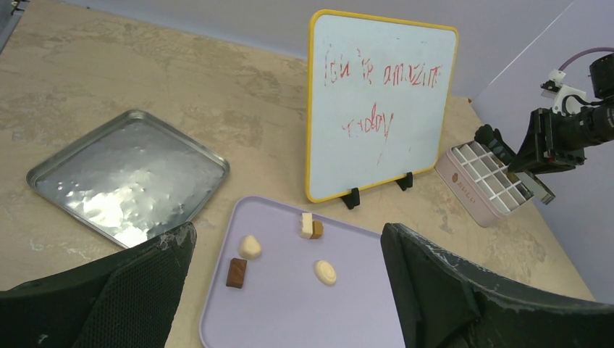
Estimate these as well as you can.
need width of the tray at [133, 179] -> 7.5 inches
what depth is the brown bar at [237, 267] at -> 15.8 inches
